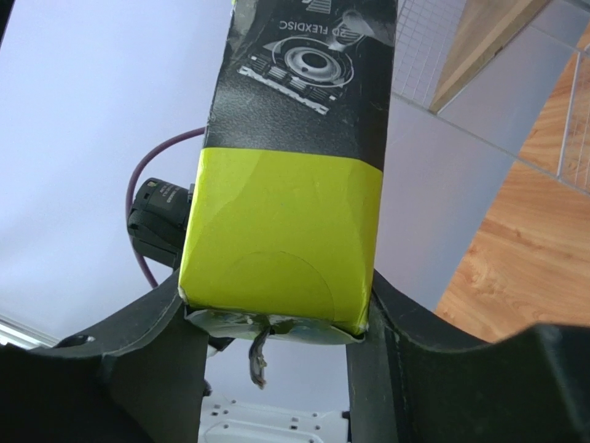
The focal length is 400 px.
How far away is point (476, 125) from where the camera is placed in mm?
741

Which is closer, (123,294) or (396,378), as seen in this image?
(396,378)

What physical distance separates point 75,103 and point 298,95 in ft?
2.455

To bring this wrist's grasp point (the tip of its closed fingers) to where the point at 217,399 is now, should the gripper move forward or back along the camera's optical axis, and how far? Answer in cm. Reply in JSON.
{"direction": "forward", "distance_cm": 37.6}

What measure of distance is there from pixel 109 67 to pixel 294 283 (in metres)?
0.754

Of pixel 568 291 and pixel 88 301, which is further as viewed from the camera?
pixel 88 301

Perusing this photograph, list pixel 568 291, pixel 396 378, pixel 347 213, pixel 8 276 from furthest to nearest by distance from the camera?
pixel 8 276 > pixel 568 291 > pixel 347 213 > pixel 396 378

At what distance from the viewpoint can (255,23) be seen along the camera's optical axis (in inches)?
4.78

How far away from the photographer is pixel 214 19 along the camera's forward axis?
697 mm

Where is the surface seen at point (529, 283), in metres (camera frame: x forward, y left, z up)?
(0.544, -0.313, -0.083)

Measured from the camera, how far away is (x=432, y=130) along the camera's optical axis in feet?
2.435

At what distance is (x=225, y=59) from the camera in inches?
4.64

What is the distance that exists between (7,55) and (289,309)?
2.799ft

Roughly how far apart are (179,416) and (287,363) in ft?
2.518

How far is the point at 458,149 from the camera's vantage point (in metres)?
0.748

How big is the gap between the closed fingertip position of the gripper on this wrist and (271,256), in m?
0.051

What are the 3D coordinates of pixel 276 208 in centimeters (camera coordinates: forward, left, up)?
(10.2, 0.5, 0.3)

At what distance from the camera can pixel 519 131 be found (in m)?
0.742

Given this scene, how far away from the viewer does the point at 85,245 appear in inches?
30.18

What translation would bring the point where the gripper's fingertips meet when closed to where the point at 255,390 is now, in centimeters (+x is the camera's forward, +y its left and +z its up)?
(67.6, 7.4, -33.6)

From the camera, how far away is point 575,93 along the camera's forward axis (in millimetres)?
622

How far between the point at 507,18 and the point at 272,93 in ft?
1.000

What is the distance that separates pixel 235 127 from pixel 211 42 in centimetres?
67.8

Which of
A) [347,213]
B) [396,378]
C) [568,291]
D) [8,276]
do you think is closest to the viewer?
[396,378]

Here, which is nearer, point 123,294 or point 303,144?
point 303,144

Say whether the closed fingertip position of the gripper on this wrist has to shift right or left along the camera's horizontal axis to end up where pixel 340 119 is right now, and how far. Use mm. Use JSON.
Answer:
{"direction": "right", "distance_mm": 21}

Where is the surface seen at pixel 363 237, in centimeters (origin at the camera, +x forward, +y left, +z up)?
(10.1, -1.7, -0.4)
